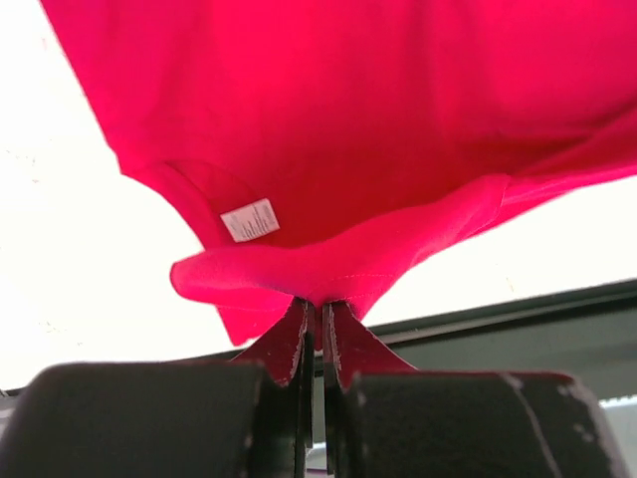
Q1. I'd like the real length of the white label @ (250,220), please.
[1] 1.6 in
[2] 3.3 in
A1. 1

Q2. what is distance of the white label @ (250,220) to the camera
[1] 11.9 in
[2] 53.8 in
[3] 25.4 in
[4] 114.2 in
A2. 1

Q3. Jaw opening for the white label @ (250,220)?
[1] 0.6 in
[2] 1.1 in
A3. 2

